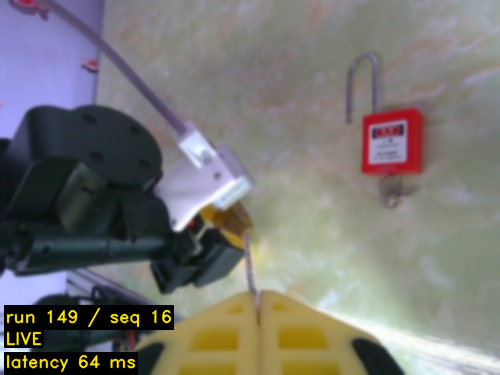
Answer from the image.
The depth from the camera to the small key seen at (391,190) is 23.4 centimeters.
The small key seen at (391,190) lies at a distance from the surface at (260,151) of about 14.7 centimeters.
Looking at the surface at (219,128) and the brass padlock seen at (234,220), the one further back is the surface at (219,128).
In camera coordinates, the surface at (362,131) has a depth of 25.6 centimeters.
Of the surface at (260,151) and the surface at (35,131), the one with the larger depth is the surface at (260,151).
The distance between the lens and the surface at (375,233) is 24.2 centimeters.
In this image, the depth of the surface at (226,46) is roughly 38.9 centimeters.
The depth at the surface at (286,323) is 7.2 centimeters.
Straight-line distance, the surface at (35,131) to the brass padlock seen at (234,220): 19.1 centimeters.
